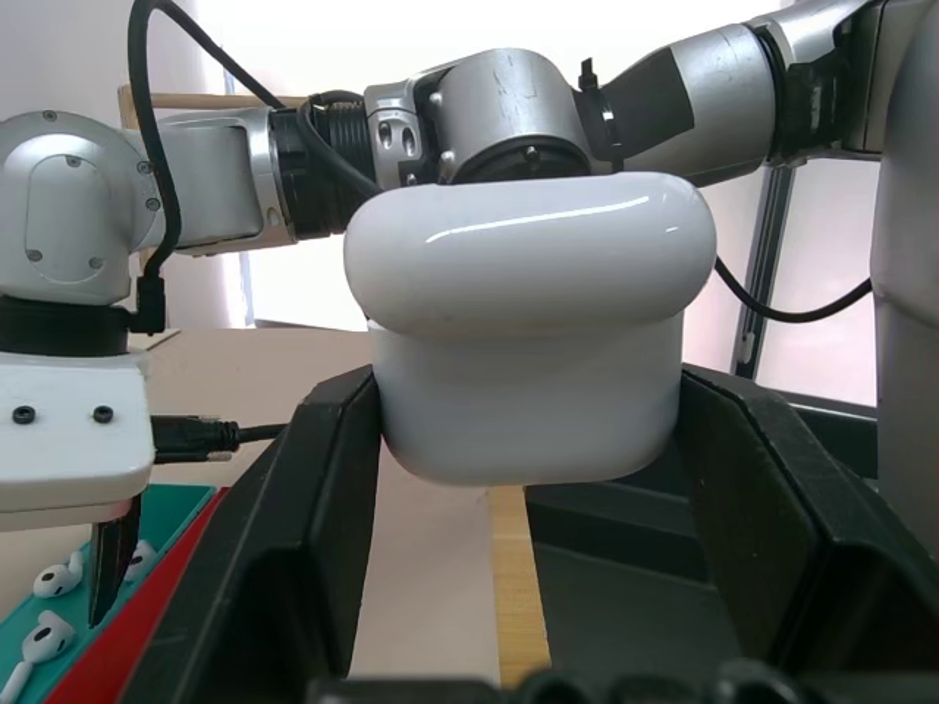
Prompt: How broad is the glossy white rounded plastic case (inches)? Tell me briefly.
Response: Roughly 1.8 in.

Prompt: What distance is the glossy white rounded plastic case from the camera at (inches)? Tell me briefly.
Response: Roughly 3.0 in from the viewpoint.

